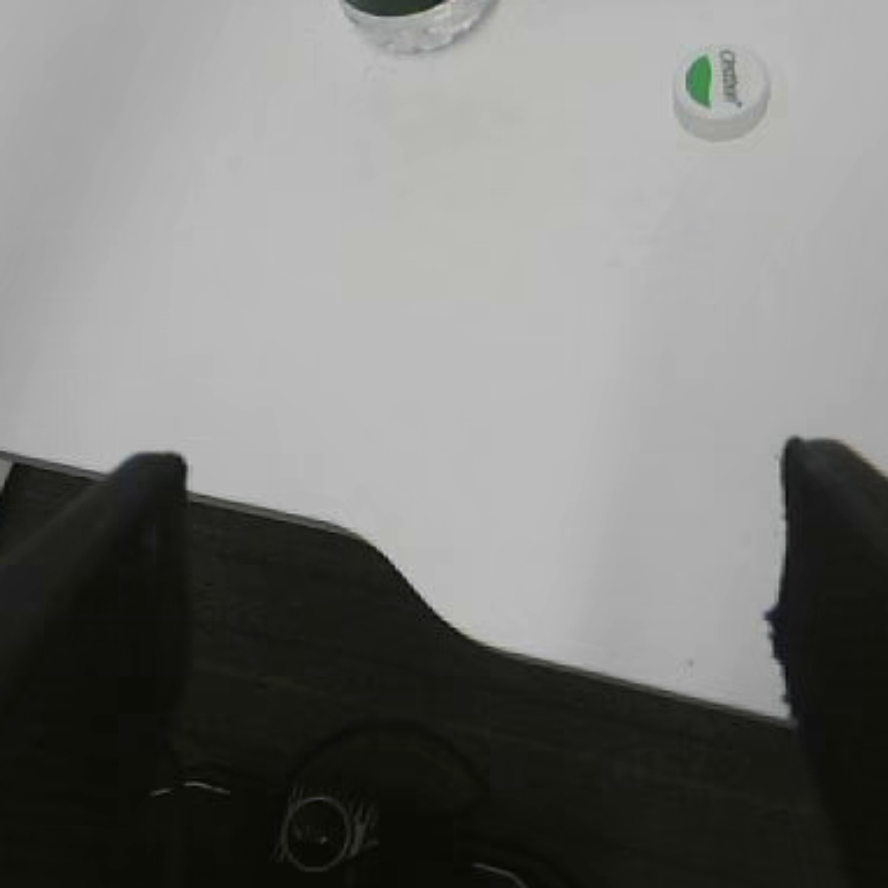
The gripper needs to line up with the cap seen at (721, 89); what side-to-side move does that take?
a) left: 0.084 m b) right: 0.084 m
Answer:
b) right: 0.084 m
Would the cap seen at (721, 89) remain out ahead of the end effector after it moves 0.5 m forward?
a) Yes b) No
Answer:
b) No
